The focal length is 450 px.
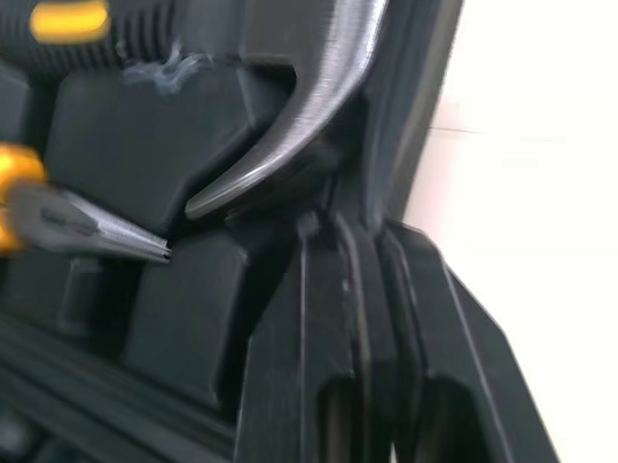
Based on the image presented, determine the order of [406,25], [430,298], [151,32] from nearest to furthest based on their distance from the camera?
1. [430,298]
2. [406,25]
3. [151,32]

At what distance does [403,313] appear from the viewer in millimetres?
64

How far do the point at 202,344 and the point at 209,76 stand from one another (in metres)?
0.06

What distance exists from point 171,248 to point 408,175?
0.171ft

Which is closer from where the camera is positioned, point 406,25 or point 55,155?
point 406,25

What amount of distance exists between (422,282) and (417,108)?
0.04 meters

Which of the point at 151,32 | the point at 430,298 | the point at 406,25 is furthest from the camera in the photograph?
the point at 151,32

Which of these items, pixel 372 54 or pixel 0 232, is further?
pixel 0 232

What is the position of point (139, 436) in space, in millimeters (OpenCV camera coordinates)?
(-37, 44, 97)

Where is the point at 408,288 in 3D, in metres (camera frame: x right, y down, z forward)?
(0.015, 0.008, 0.066)

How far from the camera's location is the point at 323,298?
0.07m

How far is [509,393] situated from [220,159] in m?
0.07

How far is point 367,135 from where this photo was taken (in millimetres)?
87

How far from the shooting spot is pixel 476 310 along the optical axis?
64 mm

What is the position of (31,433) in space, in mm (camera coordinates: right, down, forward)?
(-74, 54, 119)

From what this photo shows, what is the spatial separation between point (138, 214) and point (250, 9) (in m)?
0.05

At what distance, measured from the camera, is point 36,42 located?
0.12 metres

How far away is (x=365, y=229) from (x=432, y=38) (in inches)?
1.52

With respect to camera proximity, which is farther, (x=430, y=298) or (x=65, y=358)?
(x=65, y=358)

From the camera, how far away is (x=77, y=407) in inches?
4.27

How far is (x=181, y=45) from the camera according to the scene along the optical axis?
0.332ft

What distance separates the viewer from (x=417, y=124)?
0.283ft

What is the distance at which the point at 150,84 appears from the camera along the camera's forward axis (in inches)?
4.12
